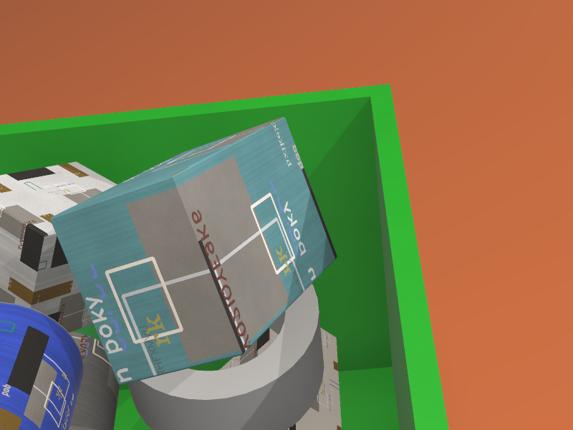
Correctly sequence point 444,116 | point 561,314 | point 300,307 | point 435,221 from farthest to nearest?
point 444,116 → point 435,221 → point 561,314 → point 300,307

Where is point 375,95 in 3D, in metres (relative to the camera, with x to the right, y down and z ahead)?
(0.051, -0.069, 0.587)

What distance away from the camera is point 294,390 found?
0.54 meters

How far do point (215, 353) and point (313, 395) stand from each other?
139 millimetres

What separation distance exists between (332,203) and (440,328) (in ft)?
0.55

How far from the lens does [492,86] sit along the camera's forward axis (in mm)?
1013

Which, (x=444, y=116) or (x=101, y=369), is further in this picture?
(x=444, y=116)

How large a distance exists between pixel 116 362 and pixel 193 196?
0.09 metres

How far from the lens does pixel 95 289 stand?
1.489 ft

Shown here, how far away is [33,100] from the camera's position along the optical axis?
3.622 ft

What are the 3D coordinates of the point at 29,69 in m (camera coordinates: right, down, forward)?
(-0.293, -0.166, 1.167)

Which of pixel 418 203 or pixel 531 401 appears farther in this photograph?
pixel 418 203

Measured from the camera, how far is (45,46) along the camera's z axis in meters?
1.21

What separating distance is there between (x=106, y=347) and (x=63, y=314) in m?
0.09

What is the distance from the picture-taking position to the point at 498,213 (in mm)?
845

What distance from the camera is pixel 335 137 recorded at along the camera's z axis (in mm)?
603

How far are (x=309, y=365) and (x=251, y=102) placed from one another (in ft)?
0.52

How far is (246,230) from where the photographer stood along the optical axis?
471mm

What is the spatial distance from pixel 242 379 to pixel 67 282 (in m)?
0.10

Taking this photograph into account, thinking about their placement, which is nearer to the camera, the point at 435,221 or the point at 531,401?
the point at 531,401

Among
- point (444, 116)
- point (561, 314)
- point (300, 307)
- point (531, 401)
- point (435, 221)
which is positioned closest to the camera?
point (300, 307)

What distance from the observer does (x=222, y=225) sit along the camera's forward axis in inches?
17.78

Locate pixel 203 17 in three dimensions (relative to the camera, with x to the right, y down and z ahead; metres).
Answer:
(-0.100, -0.236, 1.224)
